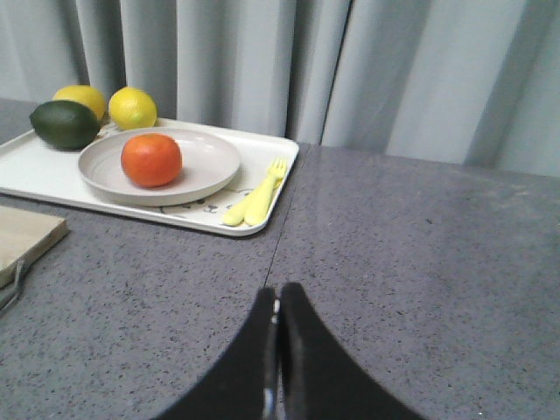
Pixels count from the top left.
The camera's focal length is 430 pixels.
Prompt: Compute the depth of pixel (x=337, y=128) in camera coordinates. Reply in plain English.
Response: I'd estimate 69.2 cm.

Prompt: Please tell me the depth of pixel (x=240, y=186) as seen from the camera. Reply in plain English.
Response: Maybe 55.3 cm.

Prompt: Checking: how far is pixel (x=88, y=218) from pixel (x=334, y=374)? Reply in plain English.
Response: Best guess: 45.2 cm.

Prompt: Does the camera see pixel (x=45, y=341) at a greater distance than pixel (x=334, y=374)?
Response: yes

Prompt: I need to know which is nearer the camera, pixel (x=88, y=218) or pixel (x=33, y=50). Reply in plain English.
Response: Should be pixel (x=88, y=218).

